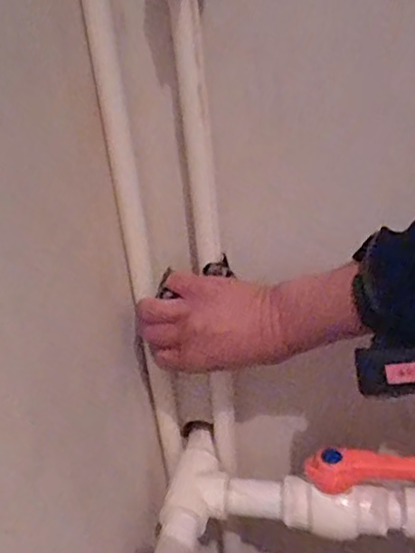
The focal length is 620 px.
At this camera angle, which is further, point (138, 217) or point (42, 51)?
point (138, 217)

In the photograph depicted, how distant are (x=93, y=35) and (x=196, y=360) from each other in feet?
0.85

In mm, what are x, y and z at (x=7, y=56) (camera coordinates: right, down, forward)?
(-151, -167, 450)

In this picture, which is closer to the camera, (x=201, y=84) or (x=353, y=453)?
(x=201, y=84)

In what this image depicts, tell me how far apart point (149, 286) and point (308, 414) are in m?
0.20

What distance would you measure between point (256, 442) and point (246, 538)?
143 millimetres

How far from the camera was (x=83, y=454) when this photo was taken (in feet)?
1.84

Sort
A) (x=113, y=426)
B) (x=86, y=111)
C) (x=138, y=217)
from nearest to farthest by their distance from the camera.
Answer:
(x=86, y=111) < (x=138, y=217) < (x=113, y=426)

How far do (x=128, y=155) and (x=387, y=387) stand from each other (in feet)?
0.86

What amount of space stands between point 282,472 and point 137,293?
0.792 ft

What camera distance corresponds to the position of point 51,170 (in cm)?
49.7

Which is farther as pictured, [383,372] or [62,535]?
[62,535]

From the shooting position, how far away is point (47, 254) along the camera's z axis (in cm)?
52.2

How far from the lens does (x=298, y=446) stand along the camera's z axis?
2.047ft

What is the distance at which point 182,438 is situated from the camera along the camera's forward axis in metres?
0.62

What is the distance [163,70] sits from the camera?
1.563ft

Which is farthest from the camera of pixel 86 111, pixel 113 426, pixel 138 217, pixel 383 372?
pixel 113 426

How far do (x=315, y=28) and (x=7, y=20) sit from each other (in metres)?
0.23

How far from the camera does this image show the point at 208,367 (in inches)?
18.68

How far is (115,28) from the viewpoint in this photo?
45.3 centimetres

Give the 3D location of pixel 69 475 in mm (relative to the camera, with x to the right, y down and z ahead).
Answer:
(-123, 177, 548)

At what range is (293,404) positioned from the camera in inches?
24.21

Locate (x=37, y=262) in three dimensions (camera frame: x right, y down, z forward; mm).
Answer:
(-147, -12, 523)
